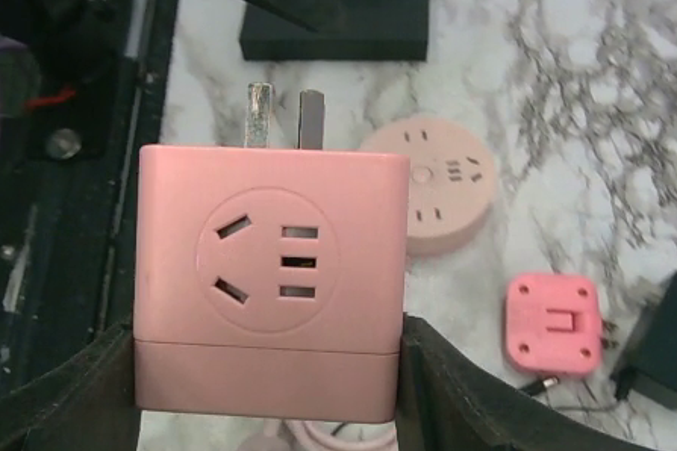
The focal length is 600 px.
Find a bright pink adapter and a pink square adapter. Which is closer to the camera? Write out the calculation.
Bright pink adapter: at (553, 320), depth ≈ 37.4 cm
Pink square adapter: at (271, 270), depth ≈ 12.6 cm
Depths: 12.6 < 37.4
Closer to the camera: pink square adapter
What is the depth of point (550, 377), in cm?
37.3
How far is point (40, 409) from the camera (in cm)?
8.9
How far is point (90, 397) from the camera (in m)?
0.101
